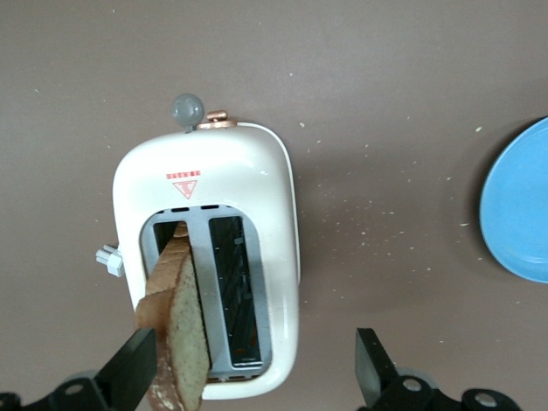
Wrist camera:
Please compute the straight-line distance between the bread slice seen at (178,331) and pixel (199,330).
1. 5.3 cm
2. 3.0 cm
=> 1. 5.3 cm
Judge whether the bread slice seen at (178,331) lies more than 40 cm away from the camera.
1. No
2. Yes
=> 1. No
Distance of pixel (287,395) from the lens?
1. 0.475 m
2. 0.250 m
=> 1. 0.475 m
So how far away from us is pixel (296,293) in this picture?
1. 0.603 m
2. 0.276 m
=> 2. 0.276 m
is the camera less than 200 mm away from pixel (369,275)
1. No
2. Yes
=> 1. No
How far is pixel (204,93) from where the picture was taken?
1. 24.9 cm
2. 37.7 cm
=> 2. 37.7 cm
